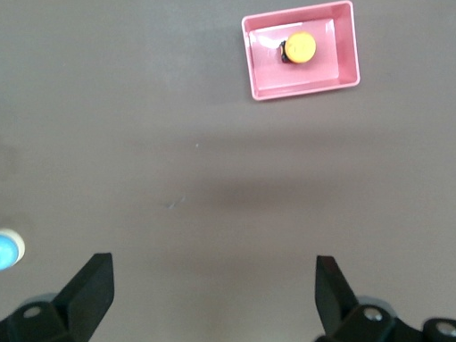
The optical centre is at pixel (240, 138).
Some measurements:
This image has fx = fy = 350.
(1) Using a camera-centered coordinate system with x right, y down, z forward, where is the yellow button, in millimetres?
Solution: (76, -119, 435)
